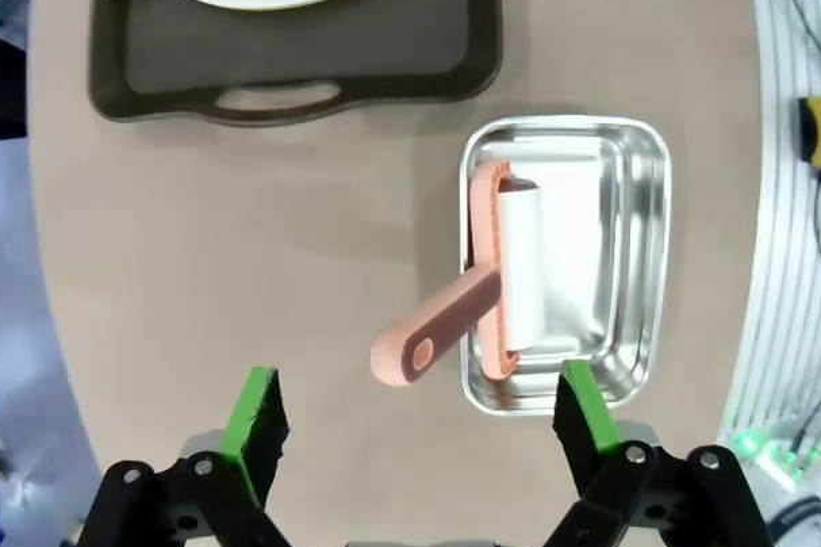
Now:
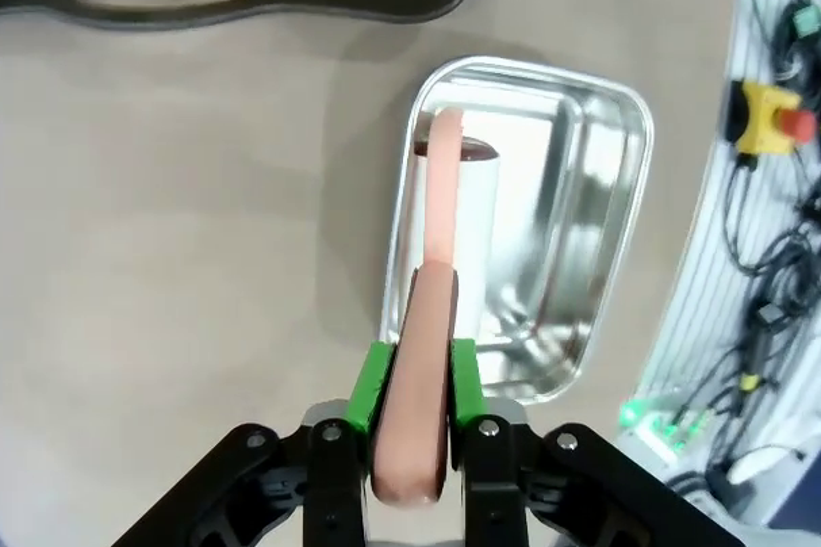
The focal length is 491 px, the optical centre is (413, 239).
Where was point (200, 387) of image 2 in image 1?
[327, 406]
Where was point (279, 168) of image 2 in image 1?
[381, 222]
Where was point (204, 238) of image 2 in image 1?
[328, 281]
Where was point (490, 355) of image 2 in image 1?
hidden
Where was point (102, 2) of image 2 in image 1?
[235, 107]
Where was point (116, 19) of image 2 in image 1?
[247, 120]
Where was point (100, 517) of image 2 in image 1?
hidden
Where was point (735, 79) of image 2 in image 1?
[801, 96]
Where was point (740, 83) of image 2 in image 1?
[805, 100]
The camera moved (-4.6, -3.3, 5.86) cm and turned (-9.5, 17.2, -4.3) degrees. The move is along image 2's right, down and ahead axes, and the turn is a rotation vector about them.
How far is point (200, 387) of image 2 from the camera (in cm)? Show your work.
Same point in image 1: (327, 406)
Lens distortion: too large to triangulate
Depth ≈ 28.4 cm
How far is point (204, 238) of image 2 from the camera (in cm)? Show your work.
Same point in image 1: (328, 281)
Lens distortion: too large to triangulate
Depth ≈ 25.0 cm
